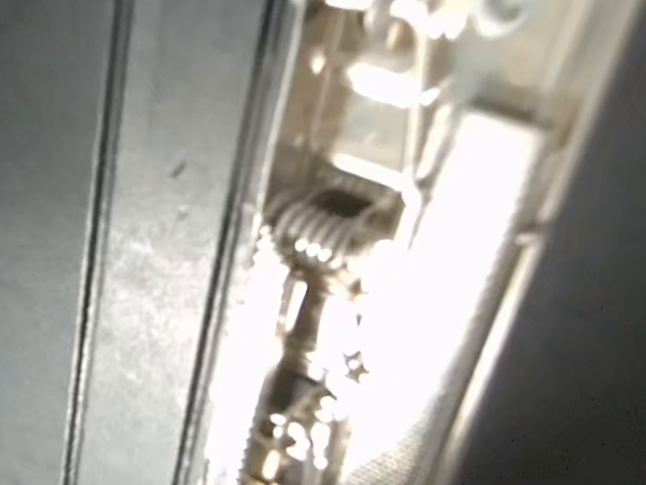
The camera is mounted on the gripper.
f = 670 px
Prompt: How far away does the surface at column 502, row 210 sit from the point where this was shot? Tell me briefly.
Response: Close to 0.07 m.

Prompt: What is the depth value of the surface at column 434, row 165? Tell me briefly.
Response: 0.08 m from the camera.

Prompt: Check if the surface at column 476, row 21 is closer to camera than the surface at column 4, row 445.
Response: Yes.

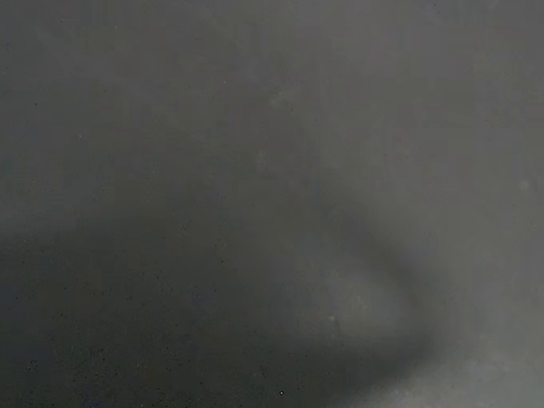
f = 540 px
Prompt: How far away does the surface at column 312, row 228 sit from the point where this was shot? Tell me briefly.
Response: Close to 0.12 m.

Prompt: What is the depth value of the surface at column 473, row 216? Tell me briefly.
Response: 0.13 m from the camera.

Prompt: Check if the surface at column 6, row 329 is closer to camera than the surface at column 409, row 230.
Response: Yes.

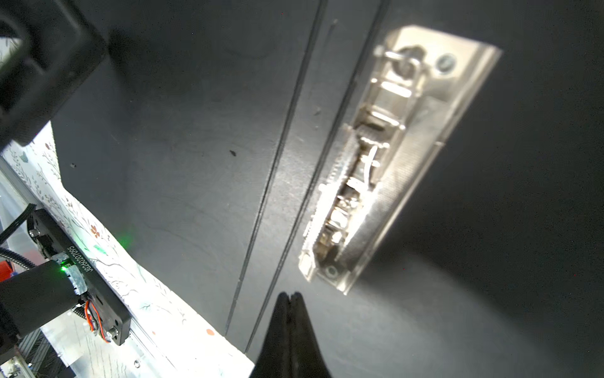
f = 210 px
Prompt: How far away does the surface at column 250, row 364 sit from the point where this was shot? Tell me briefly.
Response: Close to 0.16 m.

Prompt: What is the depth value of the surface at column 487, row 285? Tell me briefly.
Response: 0.08 m from the camera.

